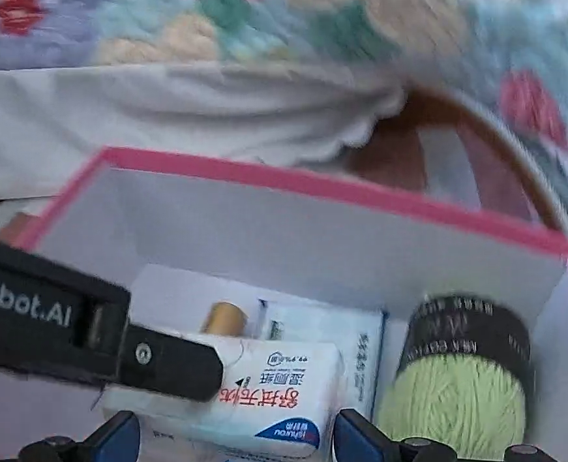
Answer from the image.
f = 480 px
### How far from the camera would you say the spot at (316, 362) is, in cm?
13.0cm.

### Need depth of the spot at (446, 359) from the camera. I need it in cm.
21.5cm.

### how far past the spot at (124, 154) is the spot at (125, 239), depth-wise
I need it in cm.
4.3cm.

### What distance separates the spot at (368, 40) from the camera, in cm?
27.5cm.

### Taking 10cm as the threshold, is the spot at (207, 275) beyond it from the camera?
Yes.

